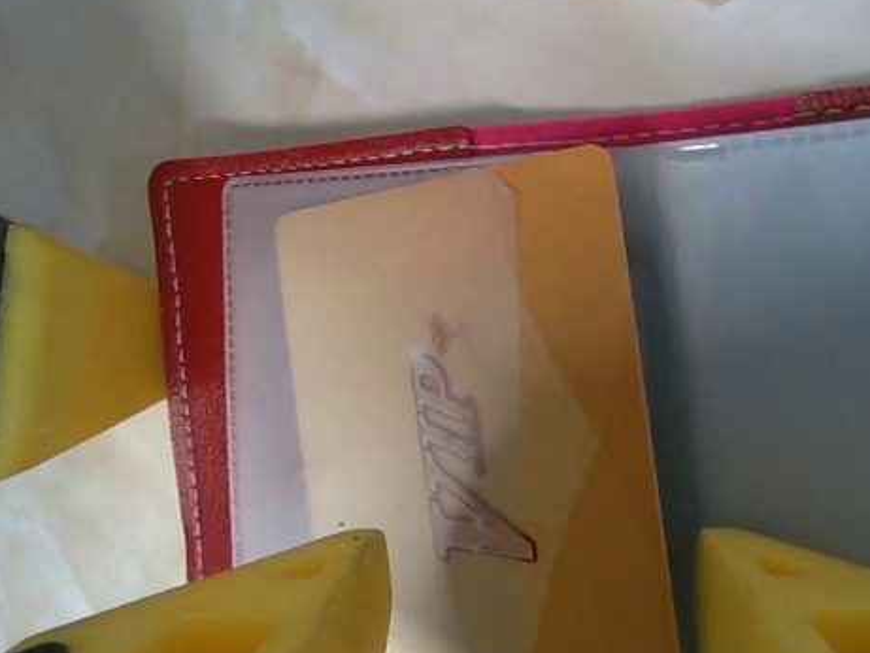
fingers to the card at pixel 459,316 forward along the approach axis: 1.9 centimetres
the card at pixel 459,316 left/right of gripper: left
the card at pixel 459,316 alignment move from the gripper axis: 1.1 centimetres to the left; 2.6 centimetres up
